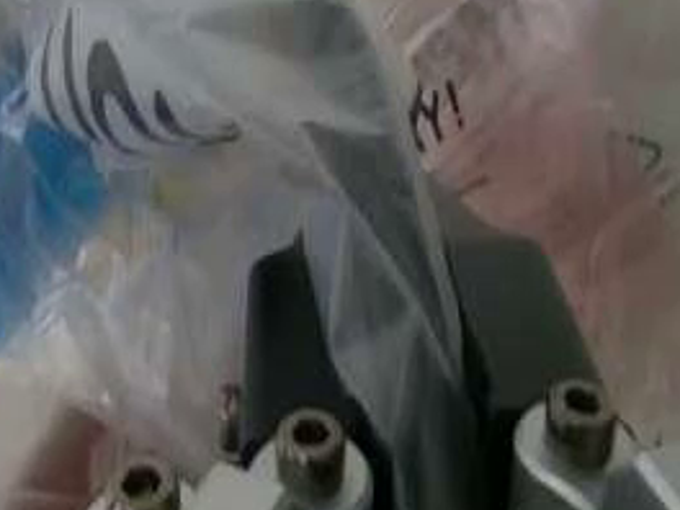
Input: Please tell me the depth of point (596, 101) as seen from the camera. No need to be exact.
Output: The estimated depth of point (596, 101) from the camera is 28 cm.
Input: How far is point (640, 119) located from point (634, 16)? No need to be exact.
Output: Between point (640, 119) and point (634, 16), the distance is 3 cm.
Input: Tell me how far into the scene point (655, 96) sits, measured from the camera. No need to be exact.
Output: From the viewpoint of this photo, point (655, 96) is 27 cm away.
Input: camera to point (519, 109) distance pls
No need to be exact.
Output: Measured from the camera, point (519, 109) is 30 cm away.
